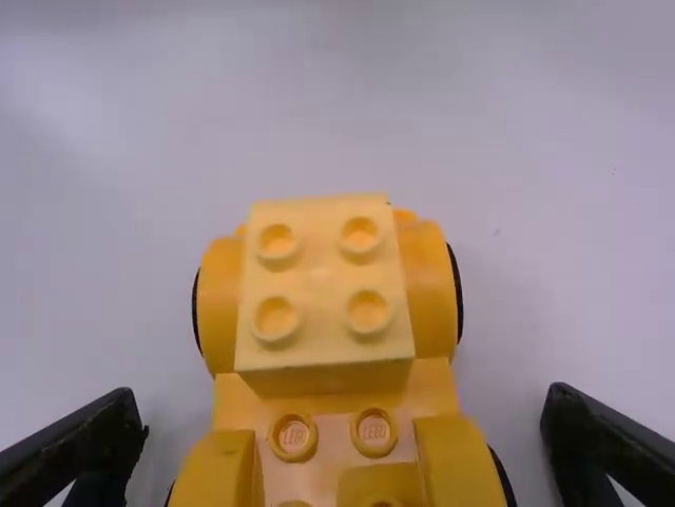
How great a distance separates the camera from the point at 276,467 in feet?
0.257

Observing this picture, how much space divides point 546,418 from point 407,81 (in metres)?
0.137

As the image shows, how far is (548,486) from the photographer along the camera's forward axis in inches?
3.63

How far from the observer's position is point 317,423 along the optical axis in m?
0.082

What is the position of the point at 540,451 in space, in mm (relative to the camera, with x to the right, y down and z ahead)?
(47, 45, 96)

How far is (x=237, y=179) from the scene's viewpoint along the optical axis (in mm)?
150

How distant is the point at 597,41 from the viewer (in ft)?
0.585

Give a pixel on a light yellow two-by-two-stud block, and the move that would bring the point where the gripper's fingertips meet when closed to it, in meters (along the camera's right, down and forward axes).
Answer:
(322, 280), offset (-0.004, -0.031, -0.015)

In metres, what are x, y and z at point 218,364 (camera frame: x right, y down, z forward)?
(-0.026, 0.023, 0.089)

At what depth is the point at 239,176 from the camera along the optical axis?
0.495 feet

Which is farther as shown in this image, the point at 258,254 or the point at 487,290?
the point at 487,290

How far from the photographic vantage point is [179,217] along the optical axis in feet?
0.469

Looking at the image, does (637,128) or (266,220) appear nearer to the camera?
(266,220)

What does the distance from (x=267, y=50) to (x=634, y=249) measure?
0.560ft

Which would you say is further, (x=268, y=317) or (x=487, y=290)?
(x=487, y=290)

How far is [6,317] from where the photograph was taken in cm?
12.7

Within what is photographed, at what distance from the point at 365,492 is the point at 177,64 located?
19.6 cm

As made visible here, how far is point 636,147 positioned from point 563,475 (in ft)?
0.386
